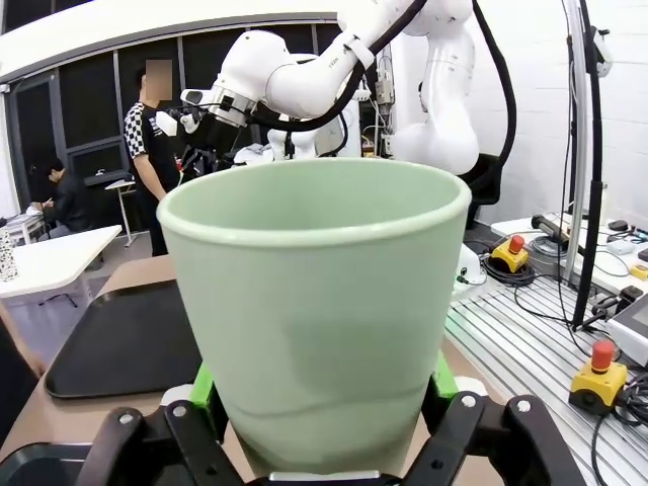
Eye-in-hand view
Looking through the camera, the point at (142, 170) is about 189.1cm away.
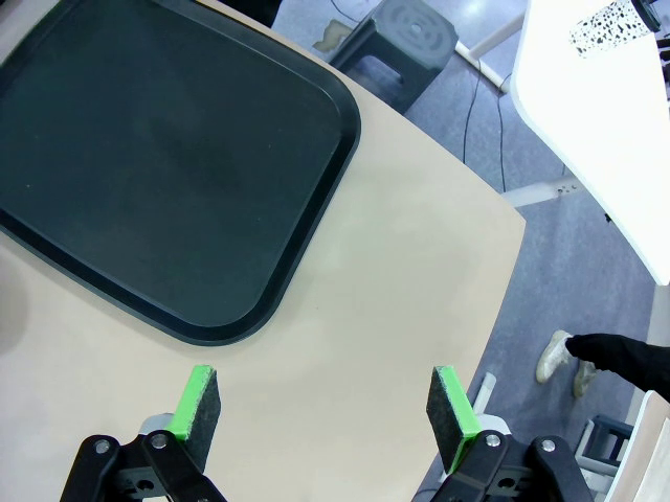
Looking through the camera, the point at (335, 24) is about 126.0cm away.
